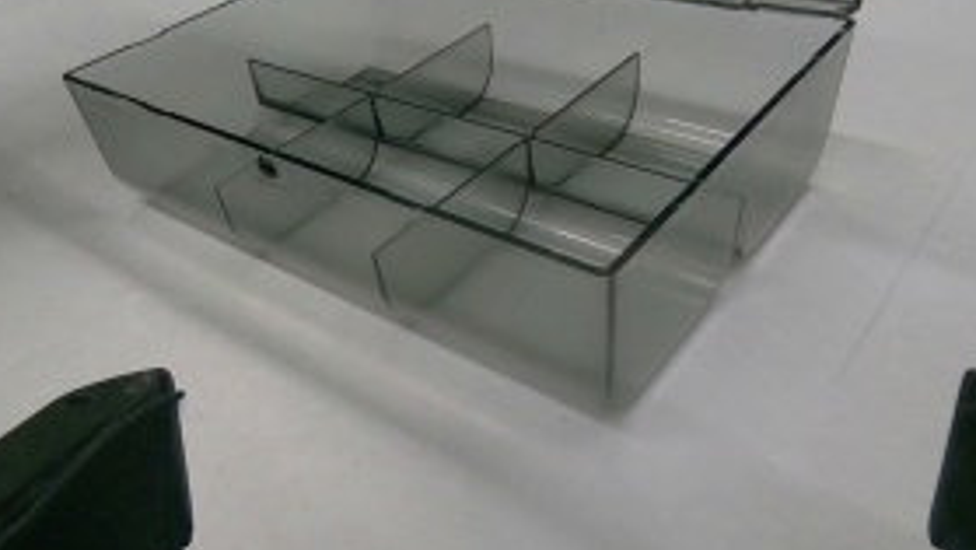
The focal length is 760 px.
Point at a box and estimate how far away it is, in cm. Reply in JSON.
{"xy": [386, 138], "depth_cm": 22.8}
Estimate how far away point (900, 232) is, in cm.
20.0
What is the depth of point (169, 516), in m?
0.08
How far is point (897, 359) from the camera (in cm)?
16.9
